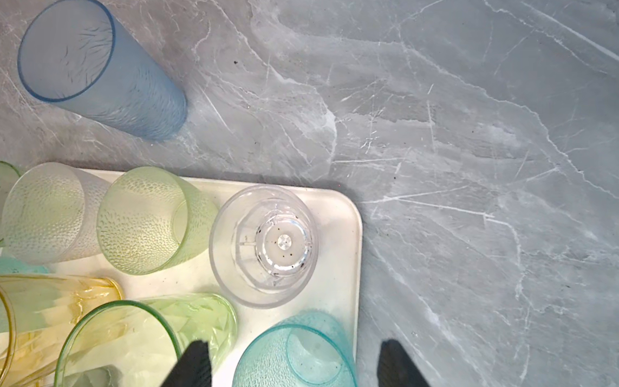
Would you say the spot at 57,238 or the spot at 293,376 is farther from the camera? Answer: the spot at 57,238
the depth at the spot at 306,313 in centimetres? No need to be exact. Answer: about 35 centimeters
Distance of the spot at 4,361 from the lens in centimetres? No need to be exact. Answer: about 26 centimeters
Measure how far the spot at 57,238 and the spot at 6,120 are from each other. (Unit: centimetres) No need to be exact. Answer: about 25 centimeters
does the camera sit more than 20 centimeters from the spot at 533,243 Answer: yes
